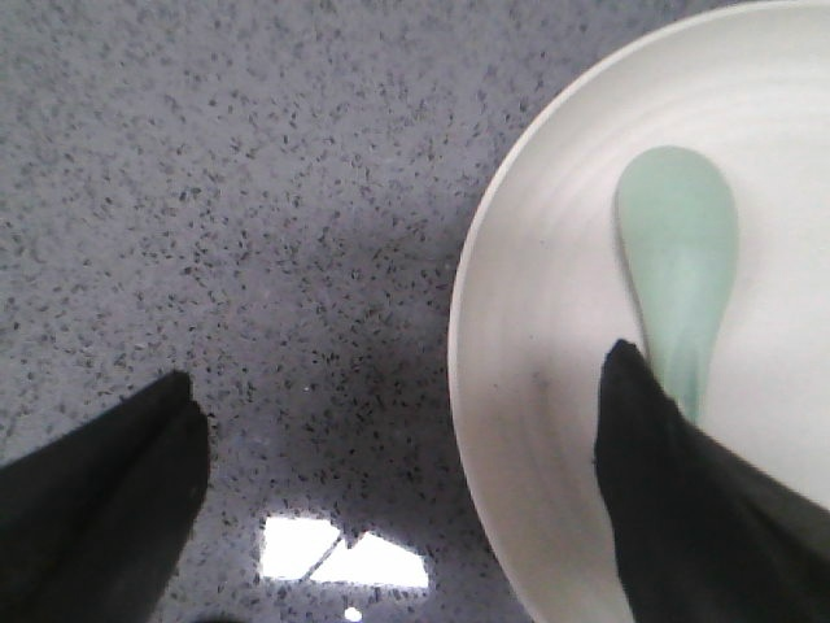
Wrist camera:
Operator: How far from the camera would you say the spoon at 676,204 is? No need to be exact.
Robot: approx. 20 cm
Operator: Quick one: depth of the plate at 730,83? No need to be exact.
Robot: approx. 21 cm
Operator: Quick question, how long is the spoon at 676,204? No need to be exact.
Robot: approx. 7 cm
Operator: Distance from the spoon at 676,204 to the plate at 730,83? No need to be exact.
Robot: approx. 5 cm
